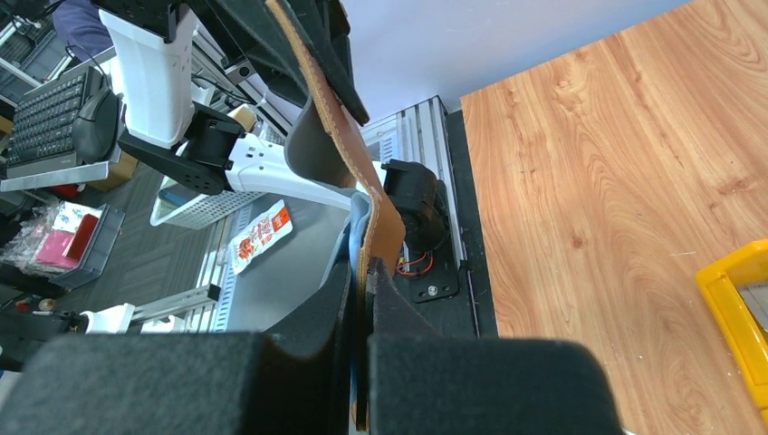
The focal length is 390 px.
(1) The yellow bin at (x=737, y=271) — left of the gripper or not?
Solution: Nope
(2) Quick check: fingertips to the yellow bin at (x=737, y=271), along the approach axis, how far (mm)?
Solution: 108
